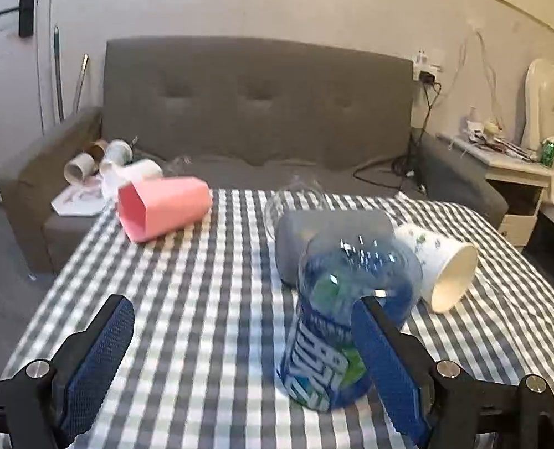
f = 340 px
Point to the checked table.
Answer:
column 198, row 329
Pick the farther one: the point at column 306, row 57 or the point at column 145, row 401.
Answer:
the point at column 306, row 57
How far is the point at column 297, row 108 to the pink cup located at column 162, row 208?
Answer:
91 cm
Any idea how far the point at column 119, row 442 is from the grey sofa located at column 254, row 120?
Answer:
109 cm
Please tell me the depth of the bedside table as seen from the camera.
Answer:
108 cm
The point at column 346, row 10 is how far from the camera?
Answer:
109 cm
